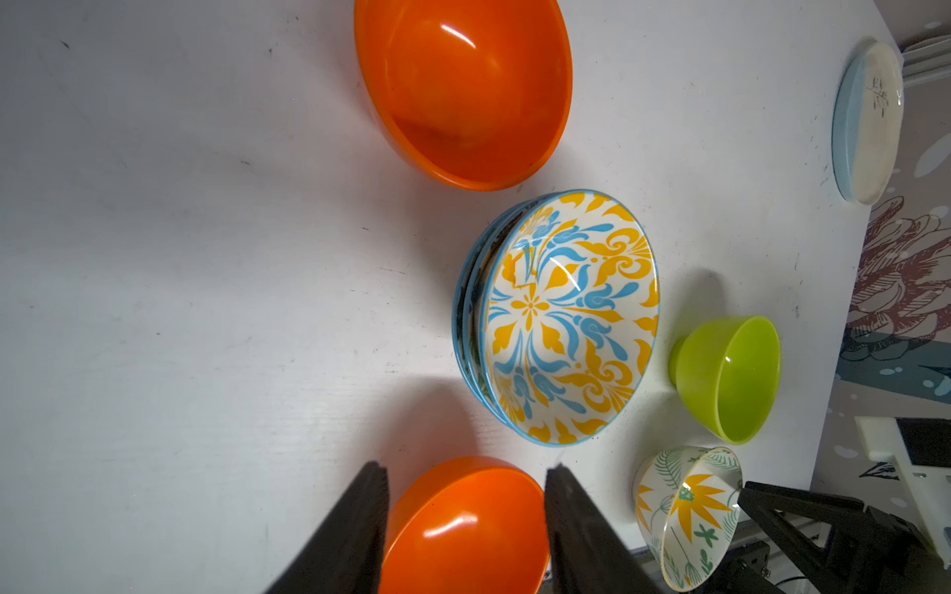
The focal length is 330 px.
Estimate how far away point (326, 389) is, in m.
0.191
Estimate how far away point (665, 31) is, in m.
0.287
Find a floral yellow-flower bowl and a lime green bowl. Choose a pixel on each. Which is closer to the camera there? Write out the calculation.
Floral yellow-flower bowl: at (569, 302), depth ≈ 21.8 cm
Lime green bowl: at (705, 374), depth ≈ 28.3 cm
Comparison: 21.8 < 28.3
Closer: floral yellow-flower bowl
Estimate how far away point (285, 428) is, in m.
0.184
